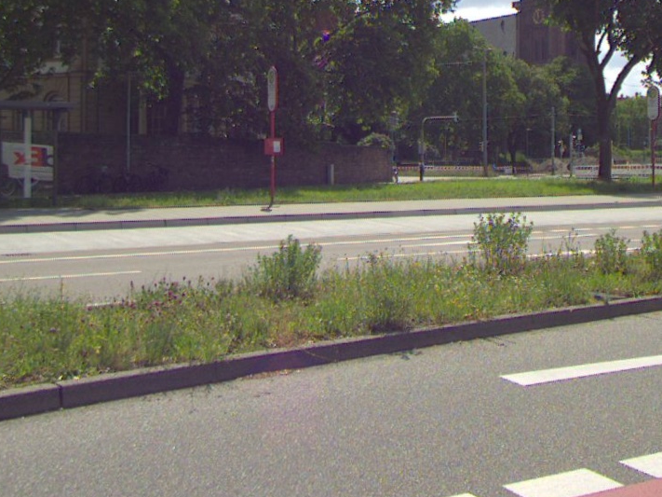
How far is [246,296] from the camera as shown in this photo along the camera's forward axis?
7845mm

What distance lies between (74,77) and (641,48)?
102ft

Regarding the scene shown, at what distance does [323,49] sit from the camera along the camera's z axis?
166 feet

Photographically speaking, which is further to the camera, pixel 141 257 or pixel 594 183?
pixel 594 183

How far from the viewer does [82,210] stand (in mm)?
20454

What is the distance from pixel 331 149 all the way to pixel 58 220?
34.6 metres

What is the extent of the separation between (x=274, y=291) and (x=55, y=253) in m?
7.10

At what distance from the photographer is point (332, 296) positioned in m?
7.55

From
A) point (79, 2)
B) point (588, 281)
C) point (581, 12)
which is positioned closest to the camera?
point (588, 281)

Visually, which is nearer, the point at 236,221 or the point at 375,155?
the point at 236,221

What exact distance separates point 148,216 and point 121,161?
17.2 metres

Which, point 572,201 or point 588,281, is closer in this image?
point 588,281

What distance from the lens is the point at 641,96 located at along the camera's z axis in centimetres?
3245

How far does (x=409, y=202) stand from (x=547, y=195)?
4.95 metres

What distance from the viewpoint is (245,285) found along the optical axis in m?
8.25

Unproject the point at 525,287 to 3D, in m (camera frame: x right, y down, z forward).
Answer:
(1.67, 0.31, 7.97)

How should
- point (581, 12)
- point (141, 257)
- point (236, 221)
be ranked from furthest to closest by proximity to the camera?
point (581, 12) > point (236, 221) > point (141, 257)

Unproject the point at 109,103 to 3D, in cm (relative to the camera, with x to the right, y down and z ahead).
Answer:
(-1333, -835, 5449)

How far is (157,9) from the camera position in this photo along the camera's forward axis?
2839cm

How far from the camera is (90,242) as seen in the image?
16118mm

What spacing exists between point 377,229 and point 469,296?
422 inches

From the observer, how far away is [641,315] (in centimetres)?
801

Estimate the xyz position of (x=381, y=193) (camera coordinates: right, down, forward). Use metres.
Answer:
(1.44, -1.53, 26.46)
